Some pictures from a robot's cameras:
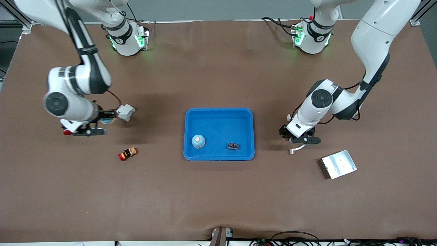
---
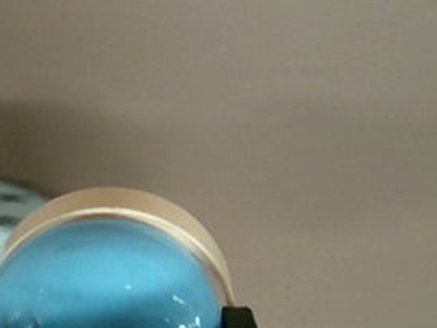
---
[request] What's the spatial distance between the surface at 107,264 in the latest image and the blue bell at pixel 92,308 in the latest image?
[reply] 0.9 centimetres
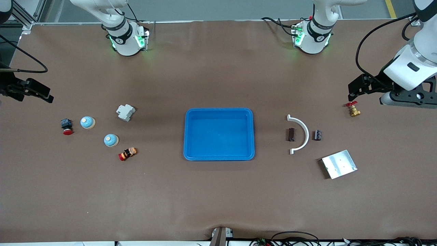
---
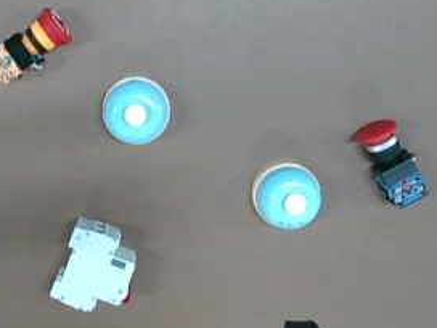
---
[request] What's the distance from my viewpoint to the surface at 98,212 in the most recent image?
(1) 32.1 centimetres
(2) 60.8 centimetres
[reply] 2
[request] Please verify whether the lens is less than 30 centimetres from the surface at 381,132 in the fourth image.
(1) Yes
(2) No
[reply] 2
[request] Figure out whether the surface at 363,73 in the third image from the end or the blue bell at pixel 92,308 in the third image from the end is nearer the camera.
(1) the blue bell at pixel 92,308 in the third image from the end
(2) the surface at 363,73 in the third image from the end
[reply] 1
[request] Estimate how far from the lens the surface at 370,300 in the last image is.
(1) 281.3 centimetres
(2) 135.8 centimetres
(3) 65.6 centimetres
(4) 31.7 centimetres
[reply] 3
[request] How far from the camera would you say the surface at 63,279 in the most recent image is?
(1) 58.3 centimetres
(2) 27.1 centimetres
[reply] 1
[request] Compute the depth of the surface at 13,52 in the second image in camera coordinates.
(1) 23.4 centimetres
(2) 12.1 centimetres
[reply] 1
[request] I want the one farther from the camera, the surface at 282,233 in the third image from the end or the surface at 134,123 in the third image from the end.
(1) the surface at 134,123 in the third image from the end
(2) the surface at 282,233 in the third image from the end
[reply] 2
